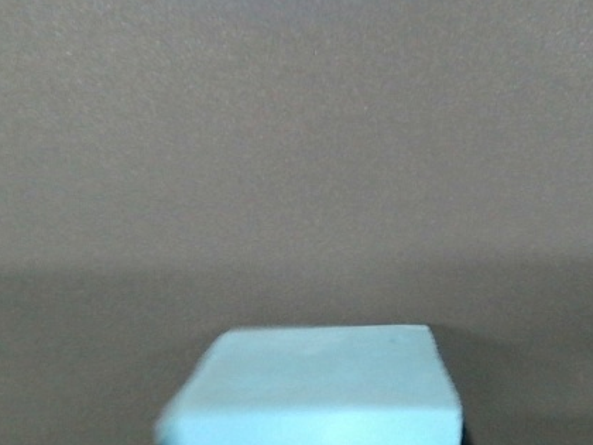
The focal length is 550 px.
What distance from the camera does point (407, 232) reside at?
0.573 ft

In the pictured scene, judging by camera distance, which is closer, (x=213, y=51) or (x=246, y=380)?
(x=246, y=380)

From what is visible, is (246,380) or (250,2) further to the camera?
(250,2)

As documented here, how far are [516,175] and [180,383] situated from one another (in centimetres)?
13.2

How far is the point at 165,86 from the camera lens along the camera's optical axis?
182 millimetres

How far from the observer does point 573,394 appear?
17.1cm

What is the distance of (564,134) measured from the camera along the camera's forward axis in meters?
0.164

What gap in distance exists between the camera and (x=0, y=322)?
0.197 metres

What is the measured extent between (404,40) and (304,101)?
0.036 meters

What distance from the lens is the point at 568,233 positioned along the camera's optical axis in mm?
166

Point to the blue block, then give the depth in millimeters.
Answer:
(311, 424), 111 millimeters

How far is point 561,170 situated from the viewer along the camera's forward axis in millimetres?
165

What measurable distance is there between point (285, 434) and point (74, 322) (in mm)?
111

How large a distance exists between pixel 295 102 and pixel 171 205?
0.053m

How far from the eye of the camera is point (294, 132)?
177mm

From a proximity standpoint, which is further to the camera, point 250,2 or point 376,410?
point 250,2

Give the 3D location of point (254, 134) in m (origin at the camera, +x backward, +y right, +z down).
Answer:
(-0.179, -0.013, -0.028)

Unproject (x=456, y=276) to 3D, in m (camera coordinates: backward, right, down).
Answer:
(-0.173, 0.052, 0.017)
